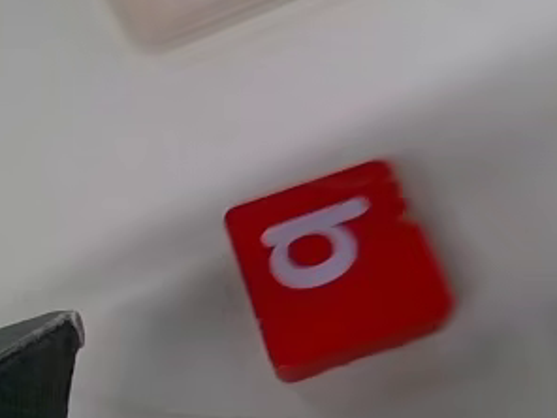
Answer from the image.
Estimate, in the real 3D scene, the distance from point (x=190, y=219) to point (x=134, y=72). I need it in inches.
Straight line: 1.5 inches.

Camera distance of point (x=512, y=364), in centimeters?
Roughly 11.2 centimeters.

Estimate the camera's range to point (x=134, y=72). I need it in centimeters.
Somewhere near 15.1 centimeters.

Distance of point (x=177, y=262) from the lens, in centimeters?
It's 12.7 centimeters away.

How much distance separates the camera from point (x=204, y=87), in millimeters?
About 147 millimeters from the camera.

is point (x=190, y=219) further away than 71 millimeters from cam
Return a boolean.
true

